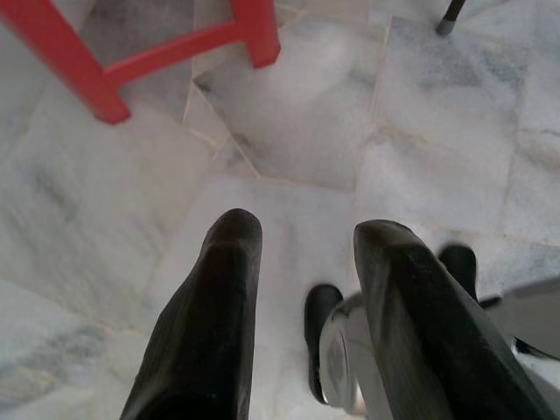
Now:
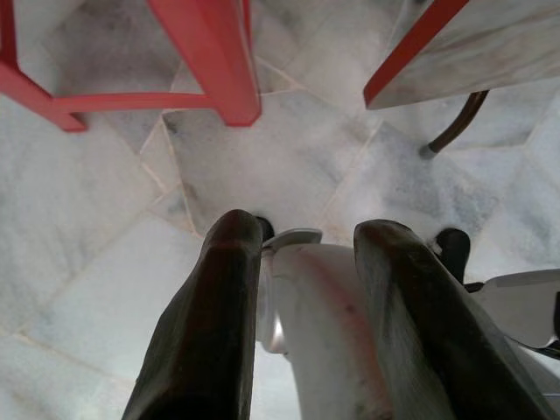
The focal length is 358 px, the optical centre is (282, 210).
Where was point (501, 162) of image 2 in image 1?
[517, 13]
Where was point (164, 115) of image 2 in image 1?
[194, 80]
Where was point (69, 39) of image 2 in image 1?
[90, 44]
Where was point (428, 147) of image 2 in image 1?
[444, 20]
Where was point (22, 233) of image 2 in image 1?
[101, 232]
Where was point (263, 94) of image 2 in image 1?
[276, 31]
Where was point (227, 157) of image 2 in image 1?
[263, 97]
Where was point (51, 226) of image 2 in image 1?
[125, 216]
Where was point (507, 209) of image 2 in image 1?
[541, 53]
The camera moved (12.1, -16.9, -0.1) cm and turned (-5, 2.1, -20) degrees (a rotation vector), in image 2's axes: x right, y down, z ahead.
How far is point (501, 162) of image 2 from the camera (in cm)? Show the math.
In image 1: (517, 13)
Lens distortion: small
Corrected for the turn = (517, 13) rotated by (5, -2.1, 20) degrees = (567, 71)
Shift in y = 71 - 162 = -91 px
Pixels from centre = 71 - 210 = -139 px
Depth = (focal length * move down - pixels from centre * move ahead) / shift = (358 * (-16.9) - (-139) * (-0.1)) / (-91) = (-6050.2 - 13.9) / (-91) = -6064.1 / (-91) = 66.6 cm
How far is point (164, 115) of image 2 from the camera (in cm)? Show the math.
In image 1: (194, 80)
Lens distortion: small
Corrected for the turn = (194, 80) rotated by (5, -2.1, 20) degrees = (234, 17)
Shift in y = 17 - 115 = -98 px
Pixels from centre = 17 - 210 = -193 px
Depth = (focal length * move down - pixels from centre * move ahead) / shift = (358 * (-16.9) - (-193) * (-0.1)) / (-98) = (-6050.2 - 19.3) / (-98) = -6069.5 / (-98) = 61.9 cm
